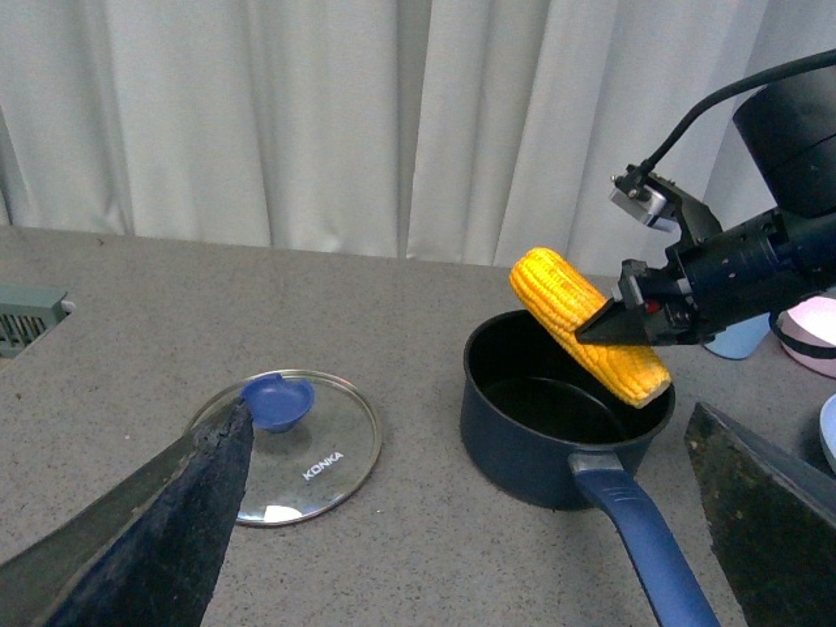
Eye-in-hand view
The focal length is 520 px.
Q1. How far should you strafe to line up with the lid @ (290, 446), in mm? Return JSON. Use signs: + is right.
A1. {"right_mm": -119}

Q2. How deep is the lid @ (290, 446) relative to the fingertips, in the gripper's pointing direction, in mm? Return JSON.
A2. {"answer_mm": 255}

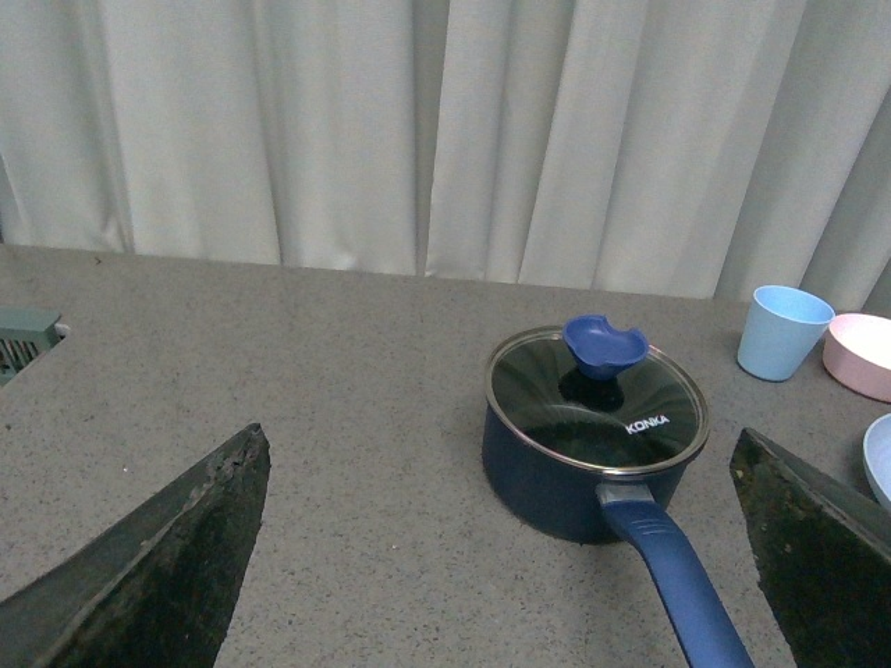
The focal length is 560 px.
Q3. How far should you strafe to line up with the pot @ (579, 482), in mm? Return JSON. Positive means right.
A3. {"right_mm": 79}

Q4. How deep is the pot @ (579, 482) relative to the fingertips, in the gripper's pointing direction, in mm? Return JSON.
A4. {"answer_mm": 193}

